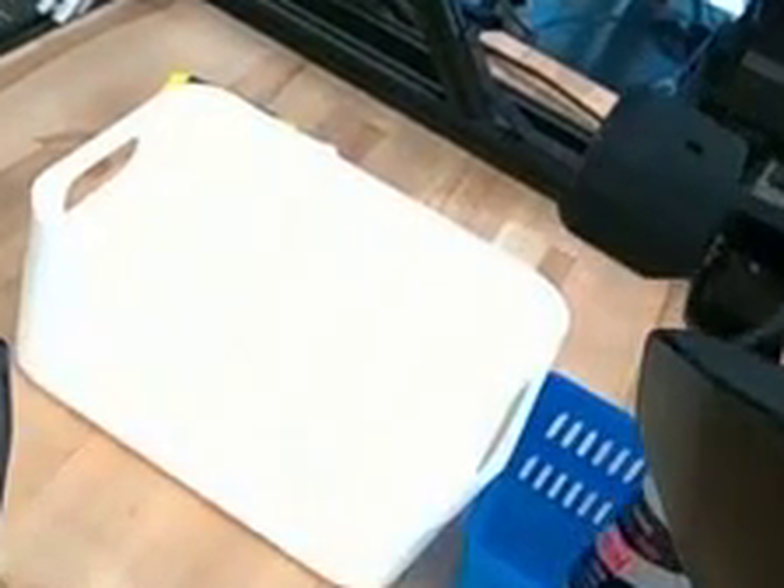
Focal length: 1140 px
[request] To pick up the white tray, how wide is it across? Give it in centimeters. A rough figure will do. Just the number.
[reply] 20
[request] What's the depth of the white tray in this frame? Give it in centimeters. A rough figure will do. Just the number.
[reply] 39
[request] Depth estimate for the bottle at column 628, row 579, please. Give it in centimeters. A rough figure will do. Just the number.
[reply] 38
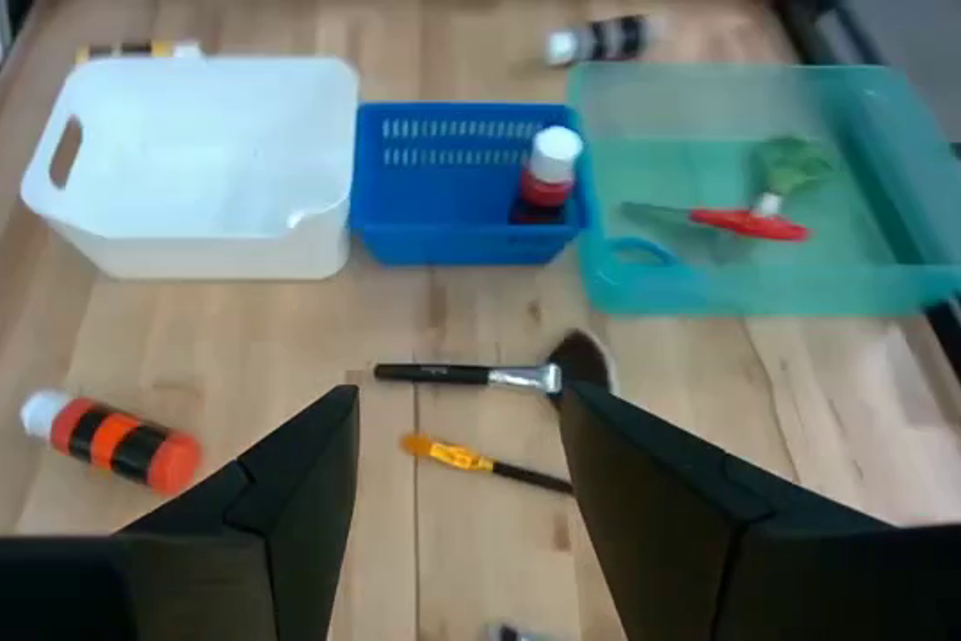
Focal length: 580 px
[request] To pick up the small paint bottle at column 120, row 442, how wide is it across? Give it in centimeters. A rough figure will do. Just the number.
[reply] 3
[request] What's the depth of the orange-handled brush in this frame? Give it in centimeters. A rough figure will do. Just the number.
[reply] 34
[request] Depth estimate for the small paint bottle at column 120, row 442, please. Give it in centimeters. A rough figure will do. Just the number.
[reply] 31
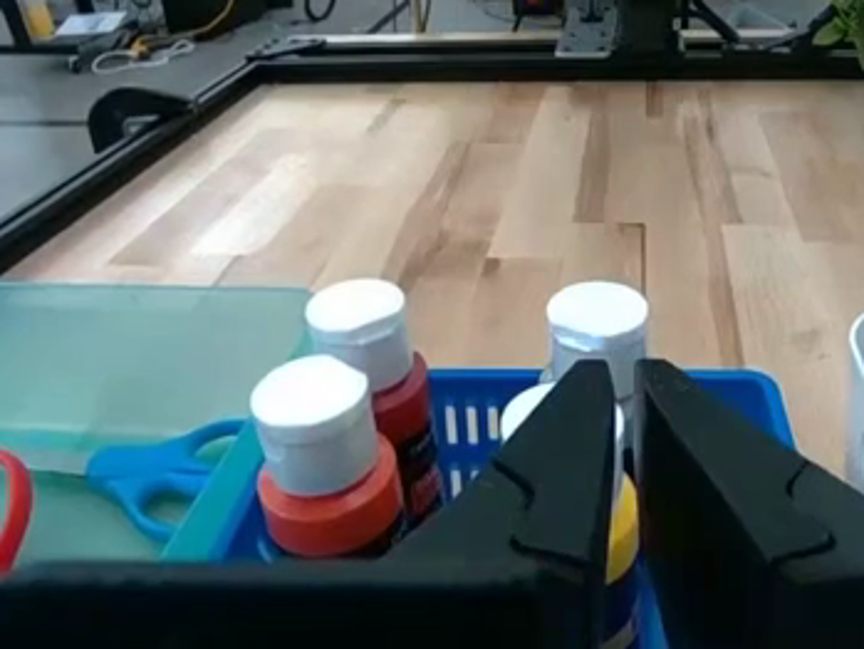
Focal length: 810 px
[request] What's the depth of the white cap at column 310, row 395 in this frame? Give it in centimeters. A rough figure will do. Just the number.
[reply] 18
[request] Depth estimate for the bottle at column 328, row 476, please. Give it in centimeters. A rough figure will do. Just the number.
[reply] 18
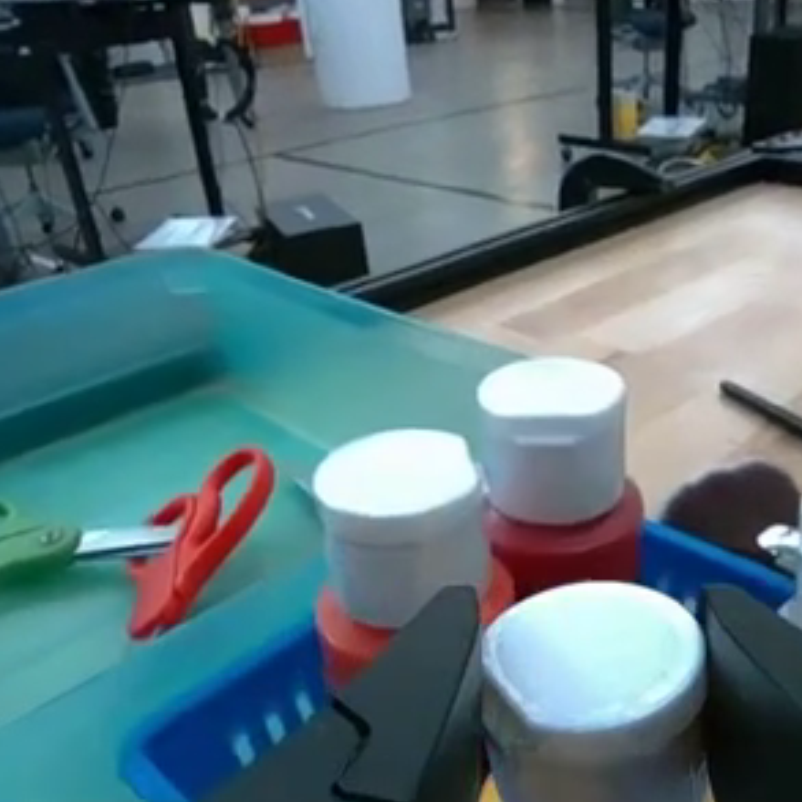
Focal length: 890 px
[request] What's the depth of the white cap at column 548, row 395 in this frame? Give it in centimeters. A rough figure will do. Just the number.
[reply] 16
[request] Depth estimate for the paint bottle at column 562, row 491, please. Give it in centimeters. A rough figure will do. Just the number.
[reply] 16
